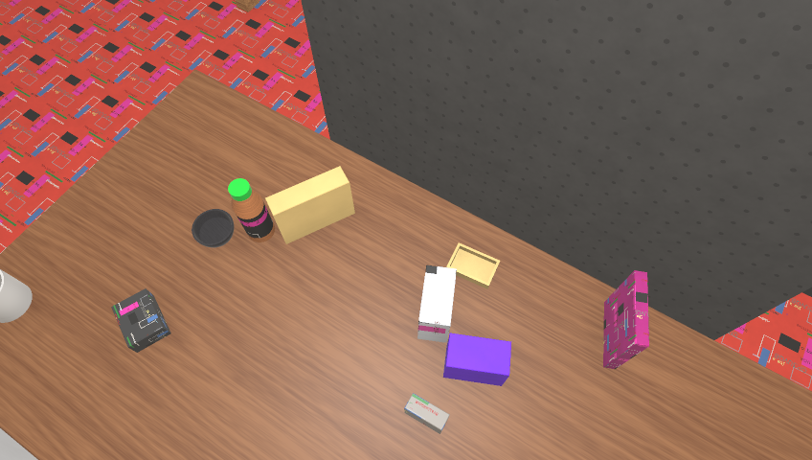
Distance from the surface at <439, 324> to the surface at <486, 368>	0.084 m
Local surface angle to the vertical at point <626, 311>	0°
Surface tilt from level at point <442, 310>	0°
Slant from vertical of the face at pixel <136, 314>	90°
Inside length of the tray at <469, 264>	0.062 m
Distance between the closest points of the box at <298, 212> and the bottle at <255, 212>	0.006 m
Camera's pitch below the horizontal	63°
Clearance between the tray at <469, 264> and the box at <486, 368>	0.097 m
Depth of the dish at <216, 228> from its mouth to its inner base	0.016 m
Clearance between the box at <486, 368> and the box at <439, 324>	0.005 m
